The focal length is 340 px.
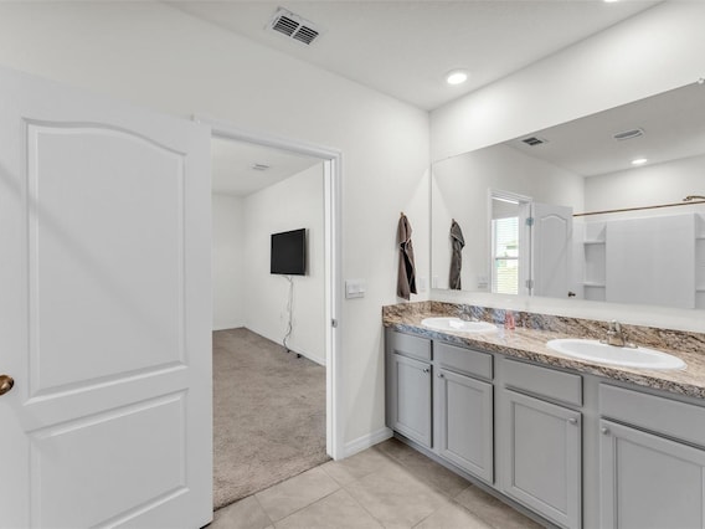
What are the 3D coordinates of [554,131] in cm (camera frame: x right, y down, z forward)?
(125, -83, 212)

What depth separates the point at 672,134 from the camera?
69.0 inches

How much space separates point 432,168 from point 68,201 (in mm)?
2426

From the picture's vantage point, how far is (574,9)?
5.73 feet

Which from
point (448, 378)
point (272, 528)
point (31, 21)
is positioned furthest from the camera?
point (448, 378)

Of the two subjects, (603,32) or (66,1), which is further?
(603,32)

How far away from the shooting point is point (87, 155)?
1.37 metres

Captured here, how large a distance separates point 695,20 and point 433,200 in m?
1.66

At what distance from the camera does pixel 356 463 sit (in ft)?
7.45

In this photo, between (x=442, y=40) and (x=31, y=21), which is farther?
(x=442, y=40)

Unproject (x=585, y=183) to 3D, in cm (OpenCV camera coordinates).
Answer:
(139, -49, 205)

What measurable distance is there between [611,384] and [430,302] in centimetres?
150

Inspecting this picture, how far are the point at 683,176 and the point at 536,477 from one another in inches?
66.1

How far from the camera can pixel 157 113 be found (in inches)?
61.1

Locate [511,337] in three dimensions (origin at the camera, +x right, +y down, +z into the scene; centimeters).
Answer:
(94, 43, 202)

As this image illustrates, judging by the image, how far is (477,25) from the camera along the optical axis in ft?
6.12

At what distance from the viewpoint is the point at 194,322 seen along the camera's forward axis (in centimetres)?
167

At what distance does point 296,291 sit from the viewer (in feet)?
17.0

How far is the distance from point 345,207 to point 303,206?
2691 millimetres

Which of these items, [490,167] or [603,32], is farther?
[490,167]

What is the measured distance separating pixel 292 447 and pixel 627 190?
2.70 meters

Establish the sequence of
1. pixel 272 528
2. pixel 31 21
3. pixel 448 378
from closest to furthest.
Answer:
pixel 31 21 → pixel 272 528 → pixel 448 378

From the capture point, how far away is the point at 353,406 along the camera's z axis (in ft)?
7.94
